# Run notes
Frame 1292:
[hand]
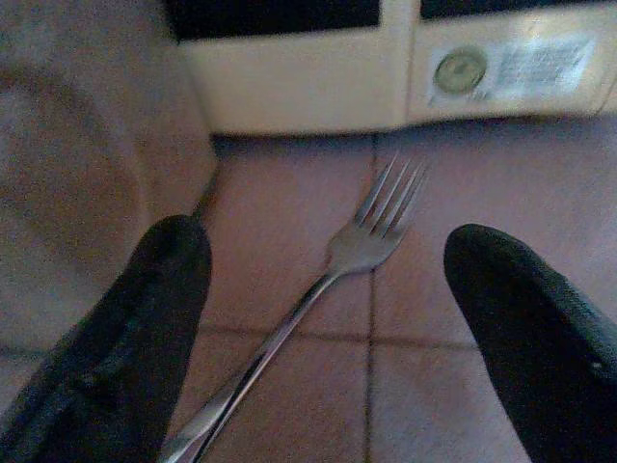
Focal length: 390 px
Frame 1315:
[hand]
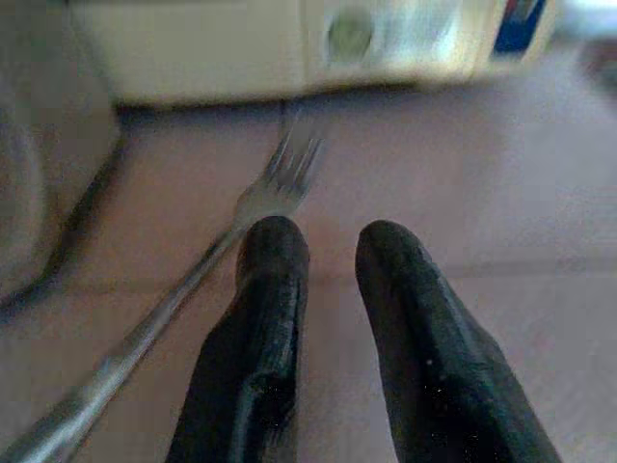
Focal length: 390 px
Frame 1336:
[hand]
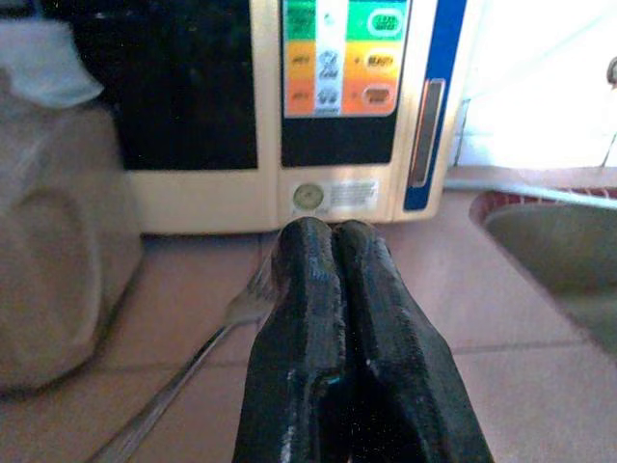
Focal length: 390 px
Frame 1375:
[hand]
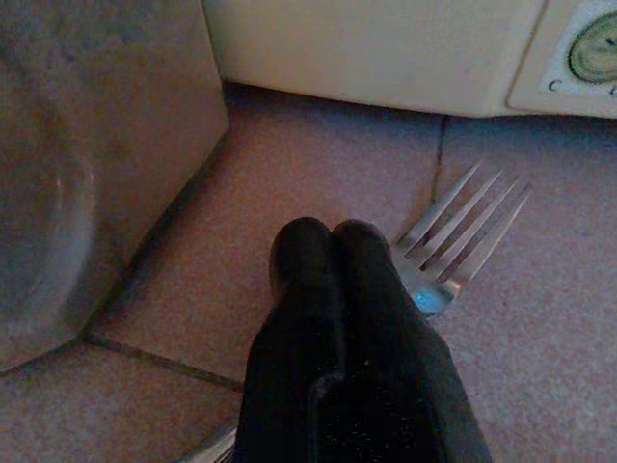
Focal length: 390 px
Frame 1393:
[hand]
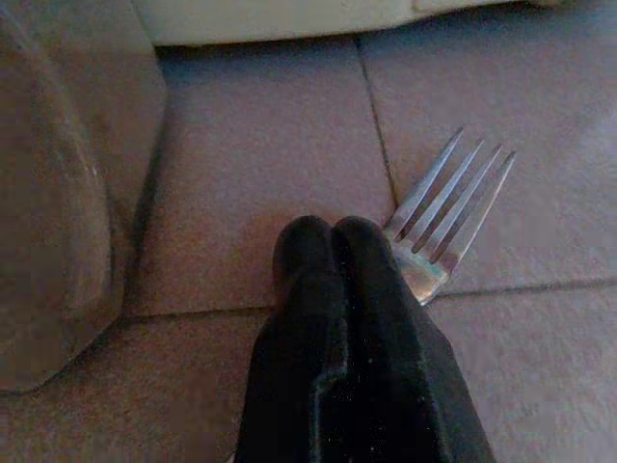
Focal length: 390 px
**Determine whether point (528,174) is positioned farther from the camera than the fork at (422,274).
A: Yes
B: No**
A

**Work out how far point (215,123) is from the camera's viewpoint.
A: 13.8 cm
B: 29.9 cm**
A

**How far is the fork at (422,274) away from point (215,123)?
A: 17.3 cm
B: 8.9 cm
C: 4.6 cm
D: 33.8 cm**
B

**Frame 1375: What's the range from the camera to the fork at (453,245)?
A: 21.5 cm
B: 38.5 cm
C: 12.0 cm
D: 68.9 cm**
C

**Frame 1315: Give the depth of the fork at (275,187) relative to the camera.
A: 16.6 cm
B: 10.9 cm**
A

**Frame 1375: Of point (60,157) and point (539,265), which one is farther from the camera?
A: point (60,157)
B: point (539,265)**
B

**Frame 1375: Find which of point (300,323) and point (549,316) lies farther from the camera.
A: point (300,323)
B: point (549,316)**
B

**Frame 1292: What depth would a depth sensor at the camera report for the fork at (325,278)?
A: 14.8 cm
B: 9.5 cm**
A

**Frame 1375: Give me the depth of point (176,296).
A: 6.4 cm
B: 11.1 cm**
B

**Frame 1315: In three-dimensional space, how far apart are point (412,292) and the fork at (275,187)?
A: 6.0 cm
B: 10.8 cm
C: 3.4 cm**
B

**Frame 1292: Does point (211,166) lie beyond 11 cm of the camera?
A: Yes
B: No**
A

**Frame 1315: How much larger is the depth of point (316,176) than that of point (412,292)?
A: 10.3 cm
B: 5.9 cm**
A

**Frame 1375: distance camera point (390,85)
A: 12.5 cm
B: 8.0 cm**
A

